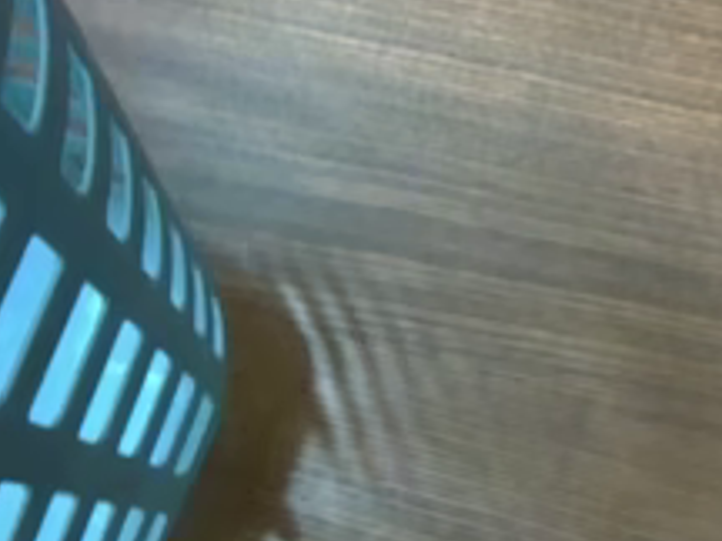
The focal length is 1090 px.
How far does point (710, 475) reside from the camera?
0.308 m

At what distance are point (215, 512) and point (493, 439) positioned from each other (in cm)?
8.3

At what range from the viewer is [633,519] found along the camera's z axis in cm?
30.8

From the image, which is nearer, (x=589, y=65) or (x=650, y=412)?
(x=650, y=412)

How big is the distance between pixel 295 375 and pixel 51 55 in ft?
0.583

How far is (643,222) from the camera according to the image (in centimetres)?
33.6

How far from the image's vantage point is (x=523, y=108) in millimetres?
355

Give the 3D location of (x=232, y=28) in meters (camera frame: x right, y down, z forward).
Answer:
(-0.039, -0.079, 0.382)

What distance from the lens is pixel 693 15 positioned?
1.166 feet

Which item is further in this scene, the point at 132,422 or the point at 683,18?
the point at 683,18

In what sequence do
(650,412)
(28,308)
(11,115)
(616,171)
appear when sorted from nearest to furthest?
(11,115)
(28,308)
(650,412)
(616,171)

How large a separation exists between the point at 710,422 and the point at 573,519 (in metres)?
0.051

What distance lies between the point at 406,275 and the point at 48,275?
17.0 cm

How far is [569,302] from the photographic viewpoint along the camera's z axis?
0.332 meters

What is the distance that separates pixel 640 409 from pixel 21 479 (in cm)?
18.3

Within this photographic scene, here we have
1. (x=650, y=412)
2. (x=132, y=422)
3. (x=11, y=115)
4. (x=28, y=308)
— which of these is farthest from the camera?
(x=650, y=412)

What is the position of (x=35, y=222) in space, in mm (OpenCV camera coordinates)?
(-47, -7, 180)

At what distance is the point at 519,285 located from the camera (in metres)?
0.337

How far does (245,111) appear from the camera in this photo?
0.372m

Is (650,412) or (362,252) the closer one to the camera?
(650,412)

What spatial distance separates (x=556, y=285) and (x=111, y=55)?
0.165 m

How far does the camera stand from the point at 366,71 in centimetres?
36.9

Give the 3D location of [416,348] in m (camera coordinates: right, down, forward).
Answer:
(0.018, 0.024, 0.336)
